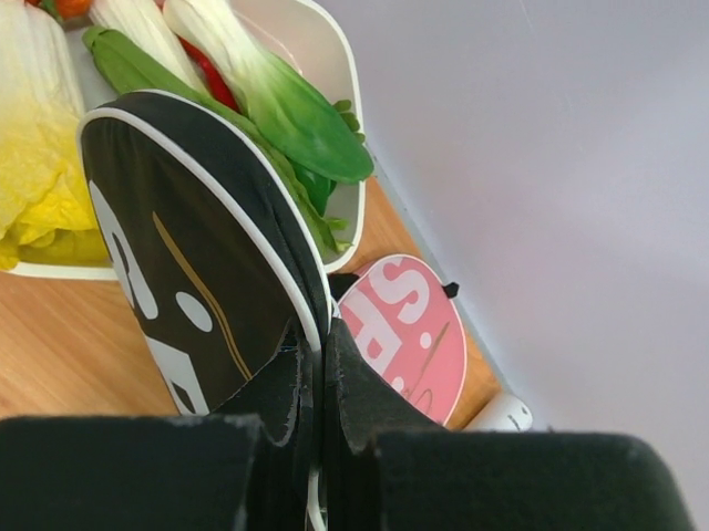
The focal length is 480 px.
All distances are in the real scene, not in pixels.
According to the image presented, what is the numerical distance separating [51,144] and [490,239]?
495mm

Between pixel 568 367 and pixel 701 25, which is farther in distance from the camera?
pixel 568 367

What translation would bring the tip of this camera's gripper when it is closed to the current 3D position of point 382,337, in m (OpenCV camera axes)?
(0.043, 0.067, 0.423)

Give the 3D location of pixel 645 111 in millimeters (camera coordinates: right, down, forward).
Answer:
(256, -136, 437)

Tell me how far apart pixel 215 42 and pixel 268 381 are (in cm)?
40.2

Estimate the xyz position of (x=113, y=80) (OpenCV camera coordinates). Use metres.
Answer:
(-0.192, -0.148, 0.368)

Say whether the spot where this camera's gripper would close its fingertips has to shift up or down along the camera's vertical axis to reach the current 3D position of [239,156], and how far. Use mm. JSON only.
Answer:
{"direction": "up", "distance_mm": 47}

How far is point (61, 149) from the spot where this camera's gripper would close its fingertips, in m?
0.250

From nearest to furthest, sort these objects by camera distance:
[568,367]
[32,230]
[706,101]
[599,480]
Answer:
[599,480]
[32,230]
[706,101]
[568,367]

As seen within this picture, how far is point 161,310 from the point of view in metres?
0.196

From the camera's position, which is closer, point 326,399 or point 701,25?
point 326,399

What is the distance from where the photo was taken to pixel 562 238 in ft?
1.859

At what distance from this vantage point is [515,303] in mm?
672

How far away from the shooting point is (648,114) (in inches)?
17.22

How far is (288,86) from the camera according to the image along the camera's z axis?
0.433m

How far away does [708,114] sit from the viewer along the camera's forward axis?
0.414 metres

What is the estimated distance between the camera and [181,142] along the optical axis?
0.388 feet

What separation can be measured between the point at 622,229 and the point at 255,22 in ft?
1.413

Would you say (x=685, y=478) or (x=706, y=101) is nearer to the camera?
(x=706, y=101)

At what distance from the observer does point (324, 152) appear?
0.441 metres

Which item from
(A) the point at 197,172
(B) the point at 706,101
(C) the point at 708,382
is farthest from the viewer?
(C) the point at 708,382

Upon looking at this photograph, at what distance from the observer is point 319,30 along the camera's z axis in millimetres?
490

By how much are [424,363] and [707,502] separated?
1.624ft

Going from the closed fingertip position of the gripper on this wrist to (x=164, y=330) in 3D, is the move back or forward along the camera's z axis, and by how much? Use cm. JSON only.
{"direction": "forward", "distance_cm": 5.6}

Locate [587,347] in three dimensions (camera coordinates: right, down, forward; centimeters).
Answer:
(30.9, 11.0, 65.4)

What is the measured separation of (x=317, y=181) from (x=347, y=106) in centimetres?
11.5

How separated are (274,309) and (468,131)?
1.525 ft
